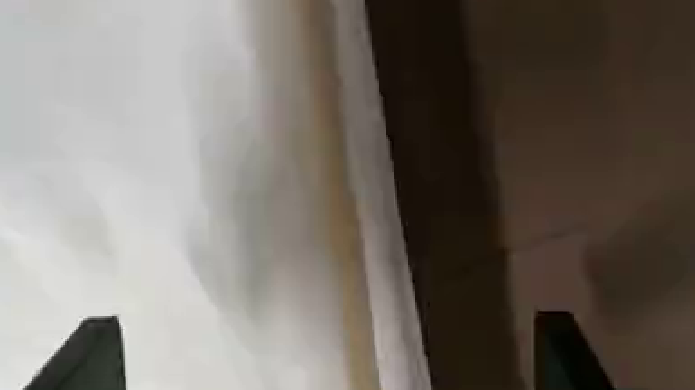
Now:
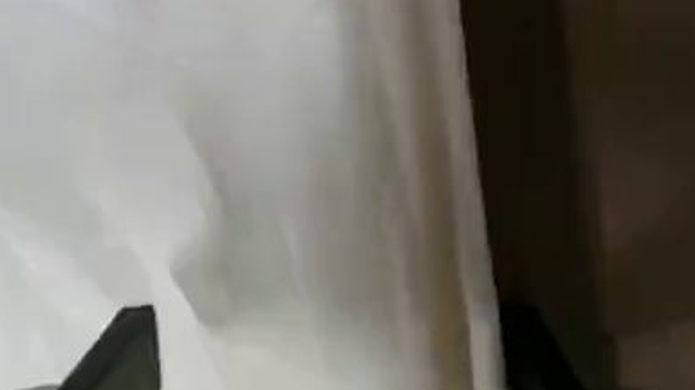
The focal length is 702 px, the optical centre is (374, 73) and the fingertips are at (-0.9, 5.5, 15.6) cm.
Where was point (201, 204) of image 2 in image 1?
[138, 144]
